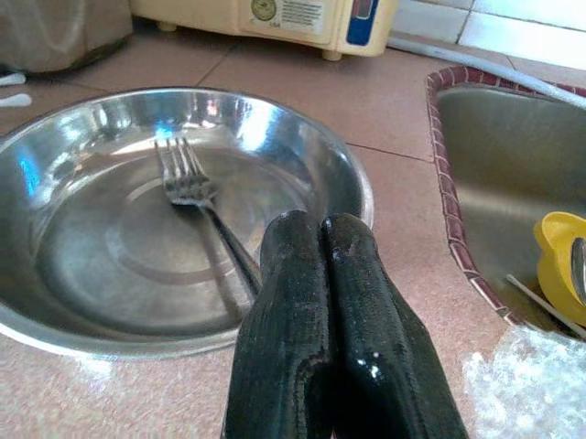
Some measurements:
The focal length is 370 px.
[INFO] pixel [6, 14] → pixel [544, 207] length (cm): 54.5
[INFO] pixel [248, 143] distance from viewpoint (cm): 22.5
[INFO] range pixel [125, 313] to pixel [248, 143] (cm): 12.1
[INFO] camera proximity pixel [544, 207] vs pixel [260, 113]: pixel [260, 113]
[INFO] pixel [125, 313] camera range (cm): 15.0
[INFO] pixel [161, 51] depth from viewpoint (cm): 31.2
